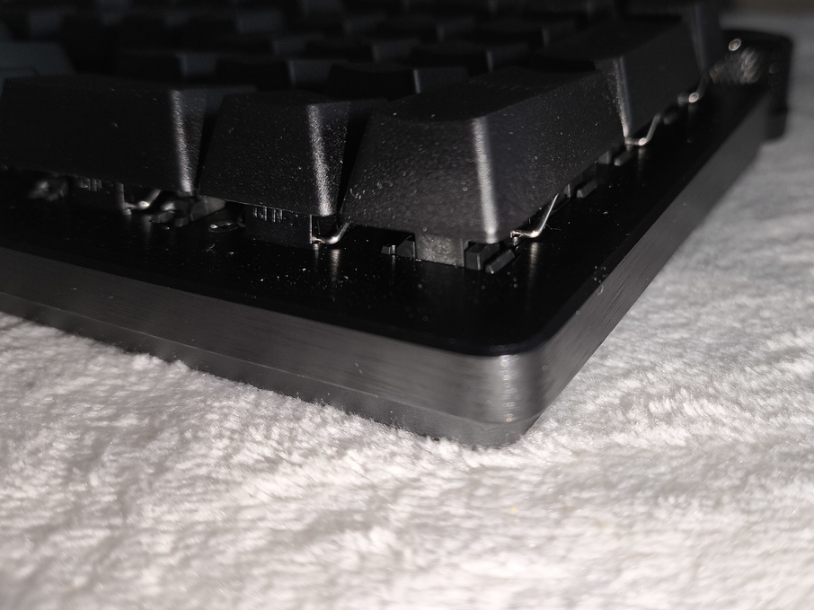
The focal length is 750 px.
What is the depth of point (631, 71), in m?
0.108
